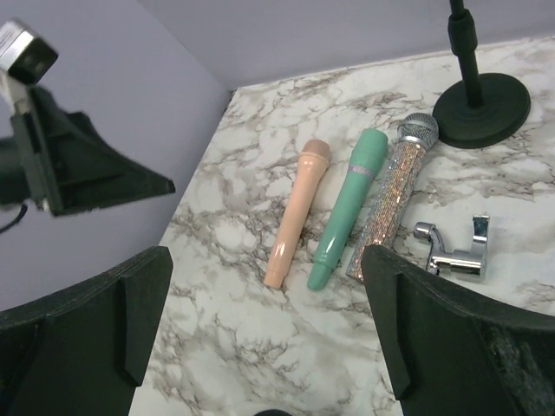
Decreasing the gripper's distance from the black mount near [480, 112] requires a lateral move to the right.
In camera directions, the microphone near [419, 130] must be moved to the black mount near [480, 112] by 7.4 centimetres right, 2.1 centimetres up and 0.8 centimetres back.
